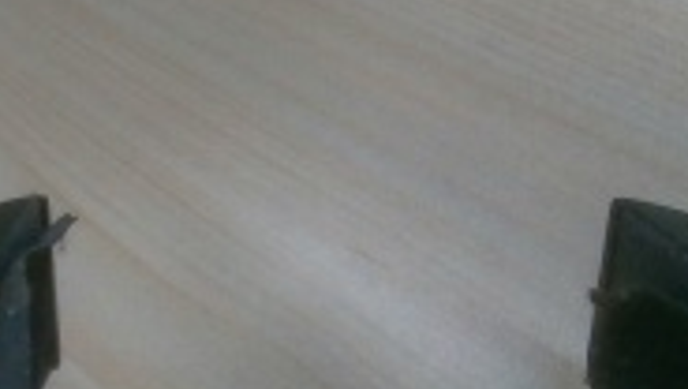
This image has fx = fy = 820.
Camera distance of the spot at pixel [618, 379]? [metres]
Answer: About 0.091 m.
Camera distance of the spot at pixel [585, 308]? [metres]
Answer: About 0.132 m.
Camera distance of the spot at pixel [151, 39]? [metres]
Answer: About 0.168 m.
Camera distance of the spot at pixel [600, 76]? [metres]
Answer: About 0.152 m.
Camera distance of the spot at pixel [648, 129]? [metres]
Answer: About 0.146 m.
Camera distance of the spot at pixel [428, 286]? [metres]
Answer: About 0.136 m.
